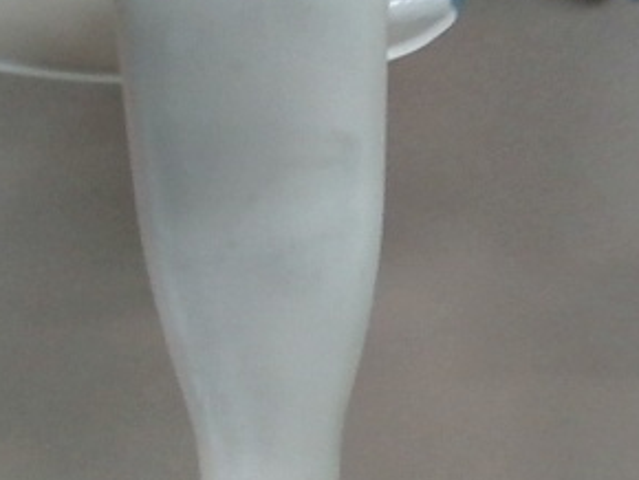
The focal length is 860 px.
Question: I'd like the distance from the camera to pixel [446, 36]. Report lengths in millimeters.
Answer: Roughly 231 millimeters.

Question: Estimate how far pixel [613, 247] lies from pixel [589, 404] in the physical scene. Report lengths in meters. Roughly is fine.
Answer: Roughly 0.05 meters.

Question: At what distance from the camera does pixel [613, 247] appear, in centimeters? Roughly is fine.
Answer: Roughly 25 centimeters.

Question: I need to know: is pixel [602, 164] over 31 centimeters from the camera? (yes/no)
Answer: No.

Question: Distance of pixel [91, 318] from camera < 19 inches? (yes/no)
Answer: Yes.

